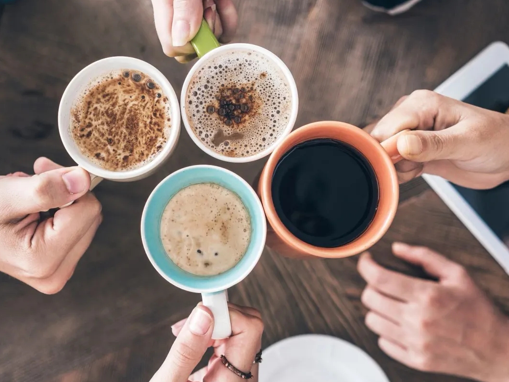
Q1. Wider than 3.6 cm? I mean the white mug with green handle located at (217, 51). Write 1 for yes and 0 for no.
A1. 1

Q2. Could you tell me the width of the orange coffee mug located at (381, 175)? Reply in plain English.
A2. 9.2 cm wide.

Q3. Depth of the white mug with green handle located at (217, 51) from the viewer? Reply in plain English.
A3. I'd say 43.1 cm.

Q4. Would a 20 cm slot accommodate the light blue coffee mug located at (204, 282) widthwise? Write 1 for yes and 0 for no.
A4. 1

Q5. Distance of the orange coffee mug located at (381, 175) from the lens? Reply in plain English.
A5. It's about 42.2 cm away.

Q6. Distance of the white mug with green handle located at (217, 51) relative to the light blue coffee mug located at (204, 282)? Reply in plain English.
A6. approx 16.4 cm

